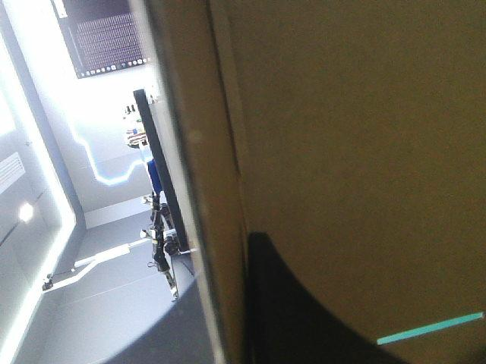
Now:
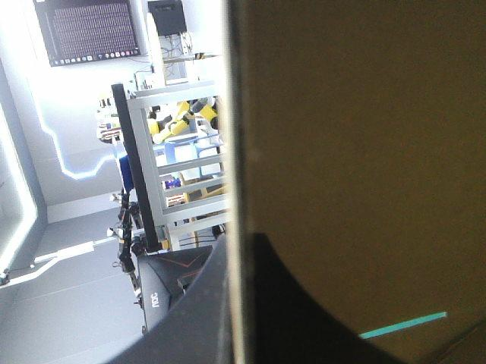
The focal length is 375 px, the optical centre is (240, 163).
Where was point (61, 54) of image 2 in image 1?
[87, 66]
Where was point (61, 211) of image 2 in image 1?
[97, 217]
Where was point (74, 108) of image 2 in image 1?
[102, 117]
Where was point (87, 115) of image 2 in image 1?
[115, 123]
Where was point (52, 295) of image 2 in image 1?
[94, 298]
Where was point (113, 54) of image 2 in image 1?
[135, 62]
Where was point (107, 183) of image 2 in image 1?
[138, 187]
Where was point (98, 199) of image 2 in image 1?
[131, 203]
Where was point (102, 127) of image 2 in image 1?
[129, 133]
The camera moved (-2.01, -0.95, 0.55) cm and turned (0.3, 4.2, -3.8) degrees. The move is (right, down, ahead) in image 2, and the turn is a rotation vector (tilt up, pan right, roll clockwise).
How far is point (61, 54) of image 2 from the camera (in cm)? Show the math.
Same point in image 1: (87, 66)
Lens distortion: small
Without the rotation = (87, 66) rotated by (-0.3, -4.2, 3.8) degrees = (61, 54)
Shift in x = 61 - 61 = 0 px, too small to triangulate
Depth by eye ≈ 481.3 cm
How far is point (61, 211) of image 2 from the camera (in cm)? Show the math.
Same point in image 1: (97, 217)
Lens distortion: small
Without the rotation = (97, 217) rotated by (-0.3, -4.2, 3.8) degrees = (61, 210)
Shift in y = 210 - 211 = -1 px, too small to triangulate
Depth by eye ≈ 528.0 cm
